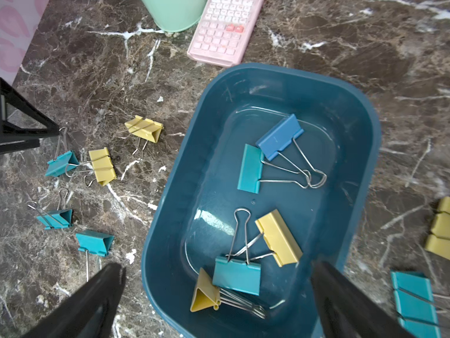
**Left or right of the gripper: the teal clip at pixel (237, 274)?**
Right

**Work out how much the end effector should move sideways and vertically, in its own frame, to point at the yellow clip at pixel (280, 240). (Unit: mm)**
Right: 69 millimeters, down: 75 millimeters

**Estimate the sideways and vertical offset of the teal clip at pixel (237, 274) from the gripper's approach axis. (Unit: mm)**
Right: 24 millimeters, down: 112 millimeters

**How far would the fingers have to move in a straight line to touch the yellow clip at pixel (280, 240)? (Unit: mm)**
~136 millimeters

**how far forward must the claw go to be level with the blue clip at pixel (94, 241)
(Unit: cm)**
~13.8 centimeters

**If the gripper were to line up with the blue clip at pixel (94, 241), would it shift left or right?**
Left

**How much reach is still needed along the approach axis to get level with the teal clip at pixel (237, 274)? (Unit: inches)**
~3.2 inches

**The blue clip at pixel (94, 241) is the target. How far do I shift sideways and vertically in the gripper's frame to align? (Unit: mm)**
Left: 170 millimeters, down: 130 millimeters

